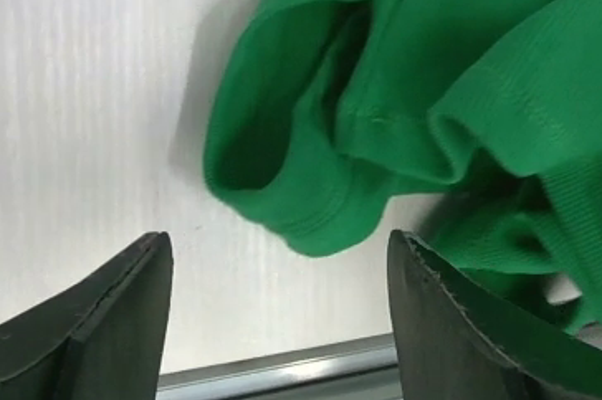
**How far must I push the gripper forward so the fingertips line up with the green fabric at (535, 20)? Reply in plain English.**
Looks like 0.059 m.

**Relative to the gripper, is the green fabric on the left?**
No.

